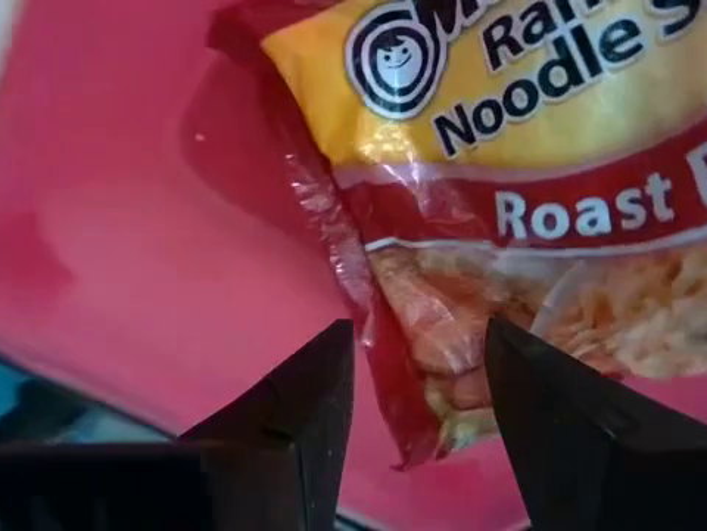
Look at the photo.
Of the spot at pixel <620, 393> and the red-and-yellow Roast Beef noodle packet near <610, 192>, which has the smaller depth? The spot at pixel <620, 393>.
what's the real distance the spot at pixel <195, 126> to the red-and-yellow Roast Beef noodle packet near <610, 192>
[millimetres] About 107 mm.
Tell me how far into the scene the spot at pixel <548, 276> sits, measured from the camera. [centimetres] About 10 cm.
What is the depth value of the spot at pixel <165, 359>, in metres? About 0.20 m.
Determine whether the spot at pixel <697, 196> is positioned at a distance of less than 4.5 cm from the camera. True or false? False.
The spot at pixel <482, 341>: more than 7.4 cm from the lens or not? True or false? True.
